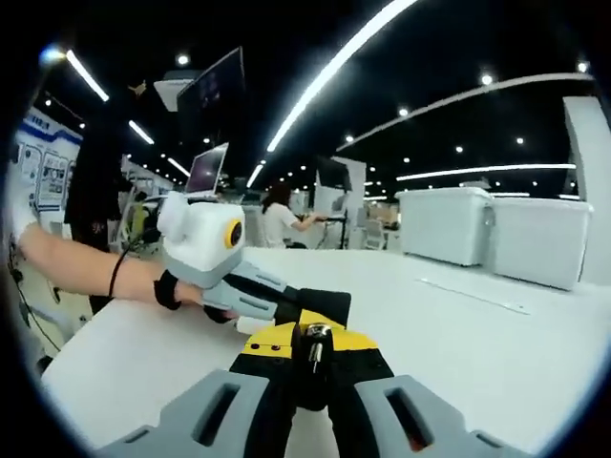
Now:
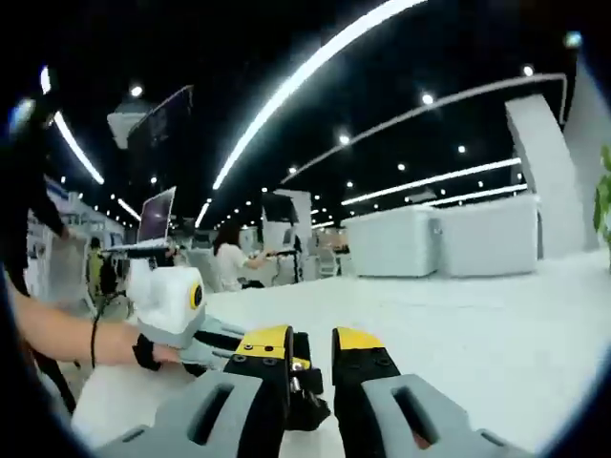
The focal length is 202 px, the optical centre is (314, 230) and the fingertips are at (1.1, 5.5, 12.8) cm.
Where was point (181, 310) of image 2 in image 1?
[214, 246]
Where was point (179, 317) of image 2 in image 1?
[209, 253]
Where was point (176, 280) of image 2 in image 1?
[212, 213]
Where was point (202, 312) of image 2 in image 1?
[239, 255]
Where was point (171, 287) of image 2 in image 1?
[205, 221]
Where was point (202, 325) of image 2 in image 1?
[236, 269]
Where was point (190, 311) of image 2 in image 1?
[224, 249]
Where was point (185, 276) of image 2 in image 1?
[223, 211]
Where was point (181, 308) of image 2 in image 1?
[214, 244]
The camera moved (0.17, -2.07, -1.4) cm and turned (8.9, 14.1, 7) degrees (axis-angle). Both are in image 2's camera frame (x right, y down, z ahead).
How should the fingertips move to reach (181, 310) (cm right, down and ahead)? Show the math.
Match in image 1: (214, 246)
Lens distortion: too large to triangulate
Depth by eye ≈ 13.7 cm
Right of the camera ≈ -11.5 cm
Down from the camera ≈ 7.0 cm
Offset = (right, down, depth) - fingertips = (-11.5, 7.0, 13.7) - (1.1, 5.5, 12.8) = (-12.6, 1.5, 0.9) cm
If I closed now, would that point be between the fingertips? no
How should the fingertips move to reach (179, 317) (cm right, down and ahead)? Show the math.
Match in image 1: (209, 253)
Lens distortion: too large to triangulate
Depth by eye ≈ 13.3 cm
Right of the camera ≈ -11.7 cm
Down from the camera ≈ 7.5 cm
Offset = (right, down, depth) - fingertips = (-11.7, 7.5, 13.3) - (1.1, 5.5, 12.8) = (-12.8, 2.0, 0.5) cm
If I closed now, would that point be between the fingertips? no
